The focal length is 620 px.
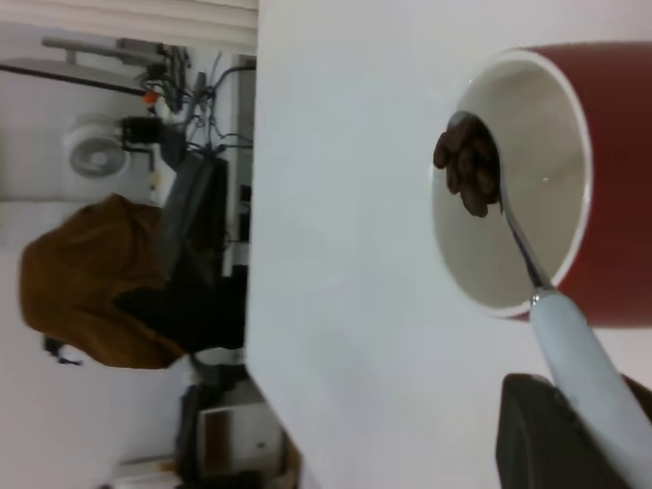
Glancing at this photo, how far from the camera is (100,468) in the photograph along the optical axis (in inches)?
120.46

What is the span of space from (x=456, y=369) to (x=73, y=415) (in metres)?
2.967

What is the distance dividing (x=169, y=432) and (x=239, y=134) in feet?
7.746

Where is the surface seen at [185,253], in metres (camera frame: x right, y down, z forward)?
(-0.278, 0.005, 1.277)

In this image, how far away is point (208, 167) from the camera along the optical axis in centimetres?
124.6

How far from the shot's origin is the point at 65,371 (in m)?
2.909

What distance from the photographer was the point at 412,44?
1.334ft

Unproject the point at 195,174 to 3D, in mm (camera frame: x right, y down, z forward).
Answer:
(-266, -161, 1312)

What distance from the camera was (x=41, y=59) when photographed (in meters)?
1.678

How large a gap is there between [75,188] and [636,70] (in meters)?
2.824

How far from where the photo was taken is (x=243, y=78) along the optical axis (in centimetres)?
117.5

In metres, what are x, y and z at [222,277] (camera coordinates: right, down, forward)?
(-0.204, 0.056, 1.287)

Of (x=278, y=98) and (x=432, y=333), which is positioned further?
(x=278, y=98)

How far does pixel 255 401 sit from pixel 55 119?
1.668m

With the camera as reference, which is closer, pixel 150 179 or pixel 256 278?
pixel 256 278

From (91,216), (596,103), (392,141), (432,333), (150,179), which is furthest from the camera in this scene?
(150,179)

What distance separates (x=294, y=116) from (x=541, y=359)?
1.305ft

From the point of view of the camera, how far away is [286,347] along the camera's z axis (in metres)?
0.666

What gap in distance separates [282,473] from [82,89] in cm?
216.2

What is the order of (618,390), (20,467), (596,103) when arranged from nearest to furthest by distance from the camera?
(618,390)
(596,103)
(20,467)

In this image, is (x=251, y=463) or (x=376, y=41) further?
(x=251, y=463)

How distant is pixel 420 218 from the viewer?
40.1cm

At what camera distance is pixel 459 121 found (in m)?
0.195
